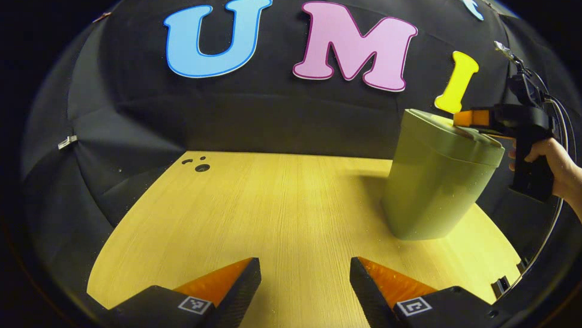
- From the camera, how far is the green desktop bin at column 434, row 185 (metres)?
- 0.257m
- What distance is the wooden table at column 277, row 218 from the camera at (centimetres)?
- 43.2cm
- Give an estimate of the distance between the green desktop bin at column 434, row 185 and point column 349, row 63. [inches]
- 16.9in
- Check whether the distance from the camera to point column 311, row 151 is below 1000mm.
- yes
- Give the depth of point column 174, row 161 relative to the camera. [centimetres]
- 71.4cm
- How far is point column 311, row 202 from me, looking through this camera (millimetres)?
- 491mm
